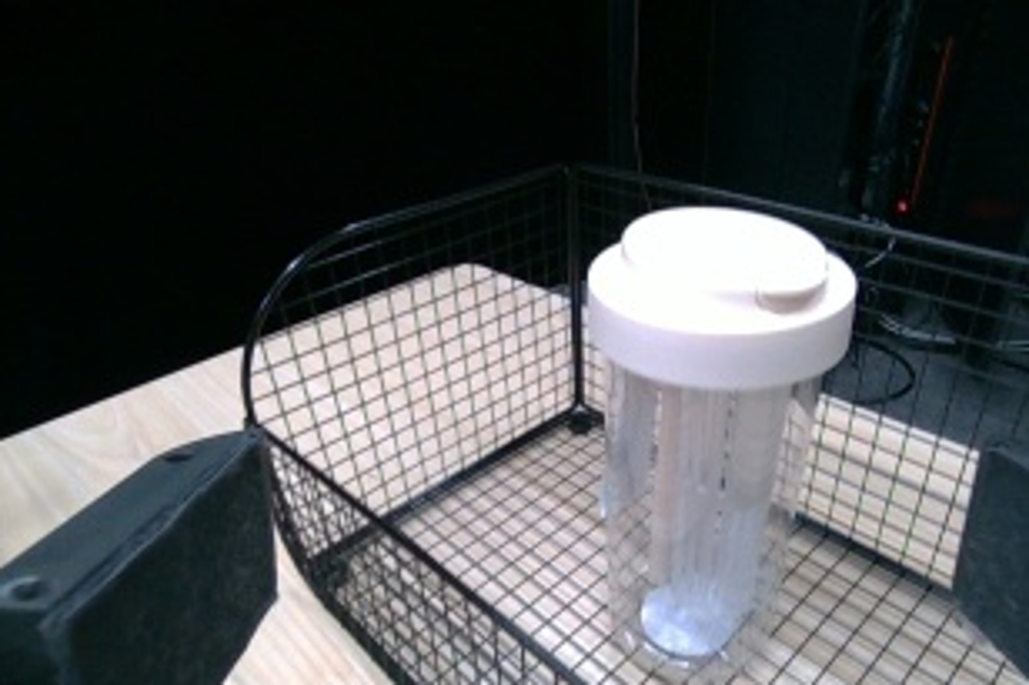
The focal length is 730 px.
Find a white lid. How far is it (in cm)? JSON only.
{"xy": [719, 292], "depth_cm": 20.5}
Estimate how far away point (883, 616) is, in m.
0.326
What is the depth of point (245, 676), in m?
0.319
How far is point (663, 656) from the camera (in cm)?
29.2
